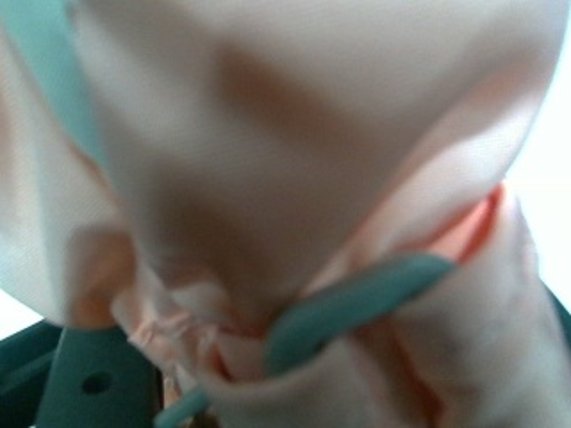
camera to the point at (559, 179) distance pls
Looks like 35 centimetres.

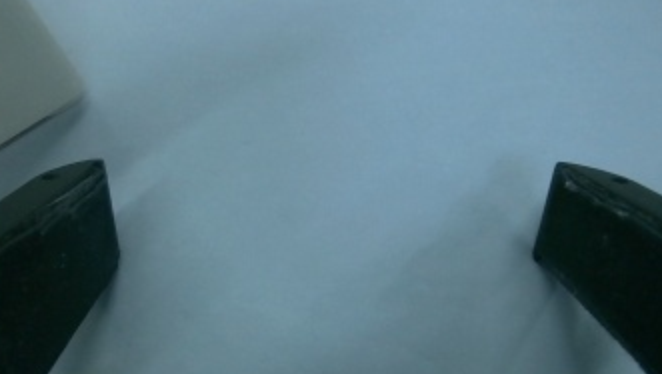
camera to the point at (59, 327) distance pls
Looks like 6 centimetres.

